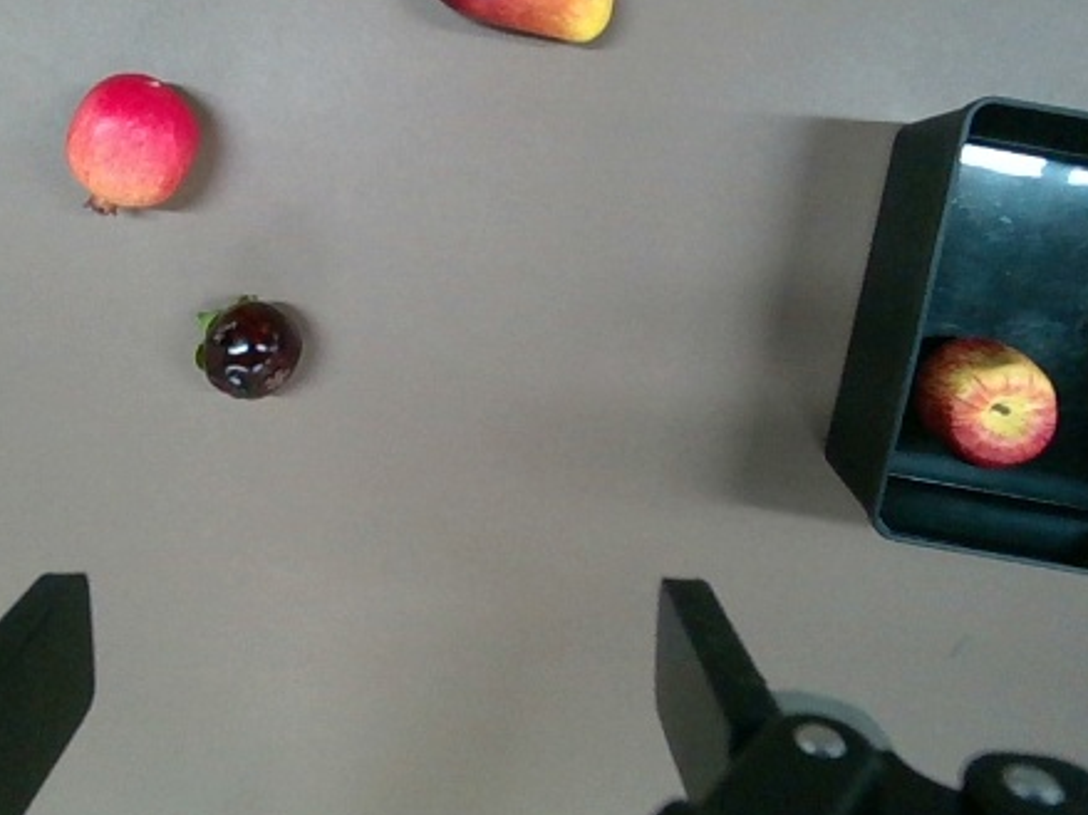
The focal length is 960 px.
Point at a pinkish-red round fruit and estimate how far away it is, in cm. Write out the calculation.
Pixel: (132, 142)
Endpoints: (101, 205), (163, 81)
Size in the image = sqrt((163 - 101)**2 + (205 - 81)**2) = 139 px
Real size ~ 8.1 cm
Depth = focal length * real size / size in the image = 960 * 8.1 / 139 = 55.9 cm
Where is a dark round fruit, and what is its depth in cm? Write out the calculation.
Pixel: (249, 350)
Endpoints: (228, 392), (272, 305)
Size in the image = sqrt((272 - 228)**2 + (392 - 305)**2) = 97 px
Real size ~ 5.8 cm
Depth = focal length * real size / size in the image = 960 * 5.8 / 97 = 57.4 cm
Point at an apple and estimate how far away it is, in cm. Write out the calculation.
Pixel: (987, 402)
Endpoints: (949, 447), (1026, 356)
Size in the image = sqrt((1026 - 949)**2 + (447 - 356)**2) = 119 px
Real size ~ 6.8 cm
Depth = focal length * real size / size in the image = 960 * 6.8 / 119 = 54.9 cm
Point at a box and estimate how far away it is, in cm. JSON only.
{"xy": [886, 357], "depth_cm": 54.3}
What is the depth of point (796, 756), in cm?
10.2
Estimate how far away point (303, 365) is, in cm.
62.6
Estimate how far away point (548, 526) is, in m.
0.632
